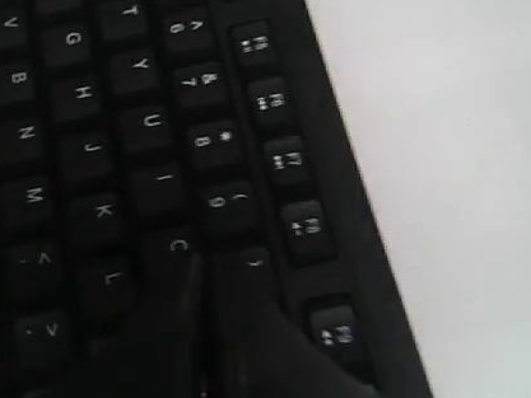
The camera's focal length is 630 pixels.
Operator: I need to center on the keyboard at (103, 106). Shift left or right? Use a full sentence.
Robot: With the gripper as reference, the keyboard at (103, 106) sits to the left.
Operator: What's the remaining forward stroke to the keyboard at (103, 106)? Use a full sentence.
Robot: Along where the gripper points, the separation between its tips and the keyboard at (103, 106) is 0.082 m.
